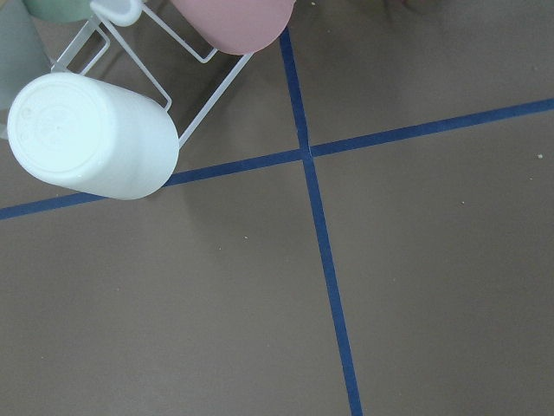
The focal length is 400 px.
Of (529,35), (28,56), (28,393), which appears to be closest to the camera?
(28,56)

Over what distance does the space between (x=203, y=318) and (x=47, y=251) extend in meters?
0.156

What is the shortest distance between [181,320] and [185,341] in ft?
0.066

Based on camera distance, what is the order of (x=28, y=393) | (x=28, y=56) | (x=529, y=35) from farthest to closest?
(x=28, y=393)
(x=529, y=35)
(x=28, y=56)

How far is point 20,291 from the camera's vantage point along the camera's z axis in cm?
36.9

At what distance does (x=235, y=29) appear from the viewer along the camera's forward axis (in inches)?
10.42

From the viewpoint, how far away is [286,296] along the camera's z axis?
358mm

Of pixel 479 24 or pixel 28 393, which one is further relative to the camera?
pixel 28 393

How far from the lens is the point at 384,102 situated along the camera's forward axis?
35.0cm

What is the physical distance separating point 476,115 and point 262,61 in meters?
0.191

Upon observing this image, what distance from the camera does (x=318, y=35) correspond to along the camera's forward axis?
0.351 meters

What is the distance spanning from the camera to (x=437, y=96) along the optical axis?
34.7 centimetres

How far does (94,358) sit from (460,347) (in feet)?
1.074

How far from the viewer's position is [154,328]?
36.4 centimetres

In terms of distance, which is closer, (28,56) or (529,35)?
(28,56)

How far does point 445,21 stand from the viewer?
0.346 metres

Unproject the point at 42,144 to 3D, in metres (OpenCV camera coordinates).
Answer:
(-0.117, -0.033, 0.201)

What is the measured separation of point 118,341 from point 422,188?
0.305m

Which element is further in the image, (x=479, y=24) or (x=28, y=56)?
(x=479, y=24)

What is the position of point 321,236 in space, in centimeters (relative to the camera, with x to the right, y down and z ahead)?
(3.9, 2.3, 35.5)

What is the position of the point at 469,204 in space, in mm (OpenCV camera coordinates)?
(166, -5, 348)

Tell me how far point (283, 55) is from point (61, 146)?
0.709ft

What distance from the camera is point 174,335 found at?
0.364m
